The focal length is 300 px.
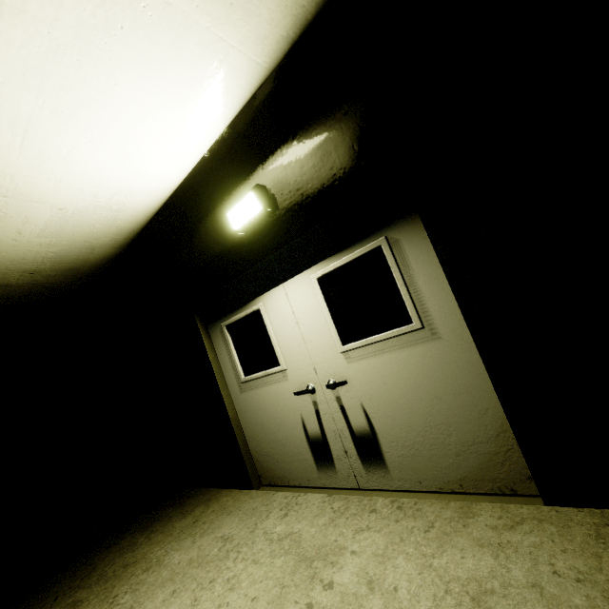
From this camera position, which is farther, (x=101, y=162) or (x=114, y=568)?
(x=114, y=568)

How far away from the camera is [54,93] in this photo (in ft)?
6.12

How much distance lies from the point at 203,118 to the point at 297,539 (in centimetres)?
355

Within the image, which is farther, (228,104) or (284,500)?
(284,500)

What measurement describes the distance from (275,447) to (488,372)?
8.36ft

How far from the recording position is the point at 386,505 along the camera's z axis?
2.55 metres

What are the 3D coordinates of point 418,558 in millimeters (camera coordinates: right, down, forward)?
(721, 1608, 1931)

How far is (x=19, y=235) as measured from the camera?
9.88ft

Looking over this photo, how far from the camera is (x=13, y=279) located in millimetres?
3760

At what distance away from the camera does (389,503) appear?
256 centimetres

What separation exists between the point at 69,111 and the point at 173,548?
397cm

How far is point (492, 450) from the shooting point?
2.20 m

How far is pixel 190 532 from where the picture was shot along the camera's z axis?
11.0 feet

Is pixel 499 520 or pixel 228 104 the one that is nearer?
pixel 499 520

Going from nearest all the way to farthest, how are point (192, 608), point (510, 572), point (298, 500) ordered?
point (510, 572) → point (192, 608) → point (298, 500)

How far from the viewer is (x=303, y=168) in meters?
2.68

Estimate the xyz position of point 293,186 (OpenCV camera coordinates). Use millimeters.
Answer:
(-99, -1074, 2762)

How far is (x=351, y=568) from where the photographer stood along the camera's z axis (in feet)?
6.71

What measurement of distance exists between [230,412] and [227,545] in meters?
1.39

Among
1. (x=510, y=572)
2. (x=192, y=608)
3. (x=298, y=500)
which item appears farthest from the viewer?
(x=298, y=500)

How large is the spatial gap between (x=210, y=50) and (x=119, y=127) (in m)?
0.88

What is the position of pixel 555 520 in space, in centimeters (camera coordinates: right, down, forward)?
(151, 130, 183)

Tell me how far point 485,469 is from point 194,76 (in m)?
3.49
